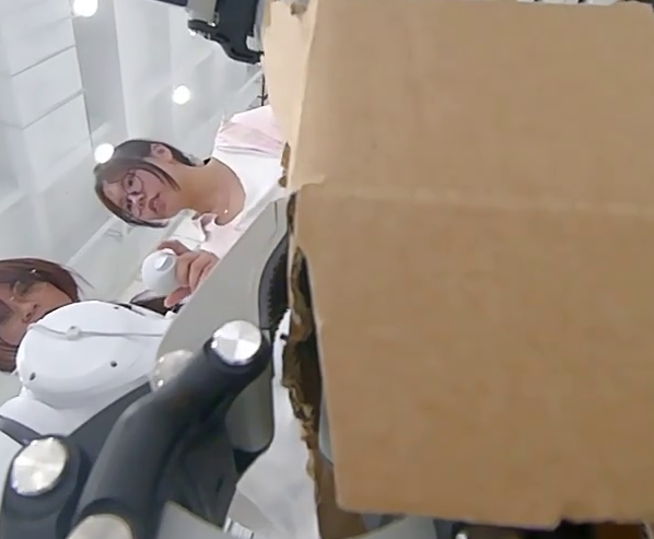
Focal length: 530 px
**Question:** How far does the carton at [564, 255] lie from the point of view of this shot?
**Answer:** 65 millimeters.

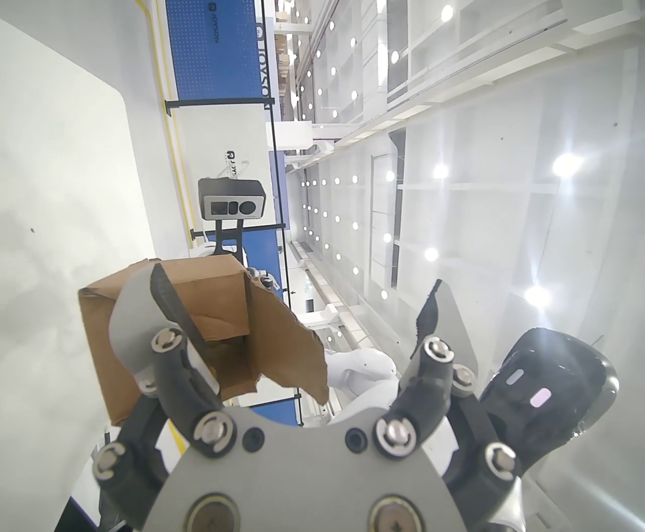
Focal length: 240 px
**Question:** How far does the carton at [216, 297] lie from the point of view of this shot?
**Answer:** 139 millimeters.

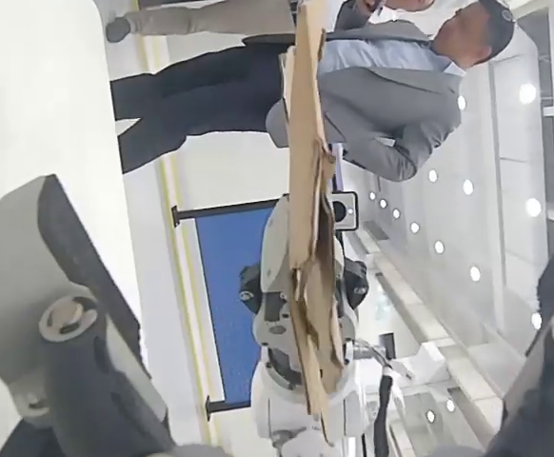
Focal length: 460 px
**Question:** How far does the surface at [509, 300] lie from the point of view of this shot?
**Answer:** 6142 millimeters.

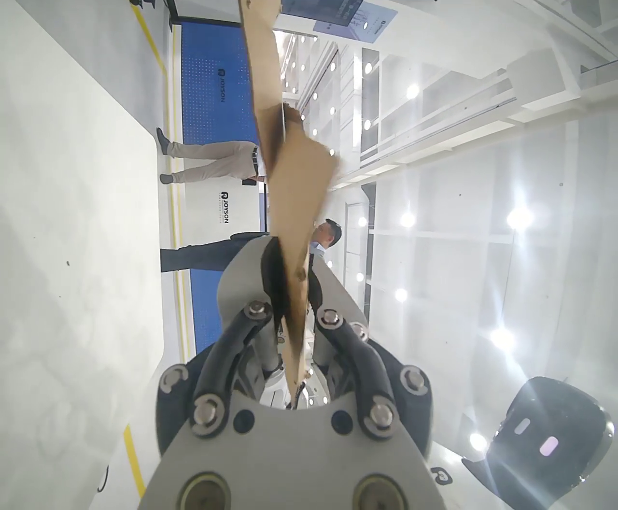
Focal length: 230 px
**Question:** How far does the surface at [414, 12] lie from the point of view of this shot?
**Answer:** 2327 millimeters.

